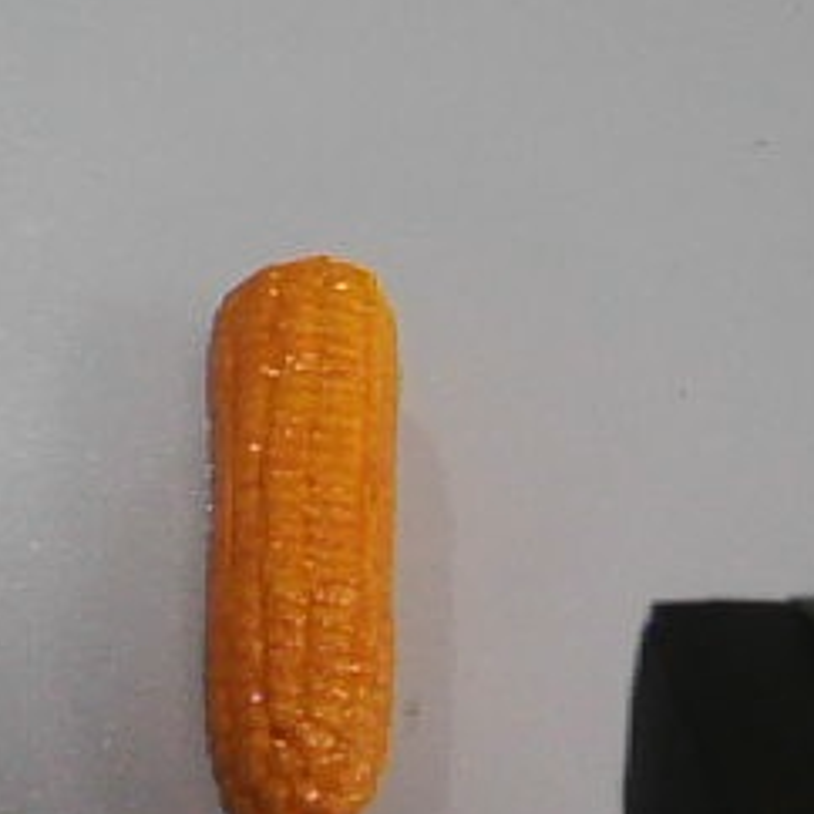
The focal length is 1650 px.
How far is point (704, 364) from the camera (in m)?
0.408
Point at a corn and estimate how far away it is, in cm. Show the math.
Location: (304, 341)
Endpoints: (211, 567), (392, 569)
Span in the image = √((392 - 211)² + (569 - 567)²) = 181 px
Physical span ≈ 3.7 cm
Distance = focal length × physical span / span in the image = 1650 × 3.7 / 181 = 33.7 cm
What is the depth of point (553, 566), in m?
0.378
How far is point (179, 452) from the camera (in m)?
0.401
